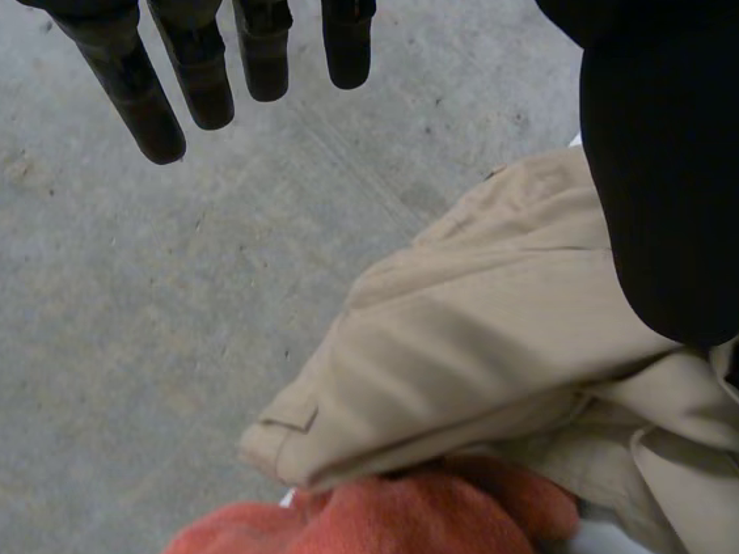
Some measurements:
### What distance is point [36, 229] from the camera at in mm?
472 millimeters

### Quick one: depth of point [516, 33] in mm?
673 millimeters

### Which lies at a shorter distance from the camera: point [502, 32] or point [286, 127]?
Point [286, 127]

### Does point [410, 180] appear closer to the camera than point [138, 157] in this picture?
No

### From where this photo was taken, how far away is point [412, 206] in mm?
610 millimeters

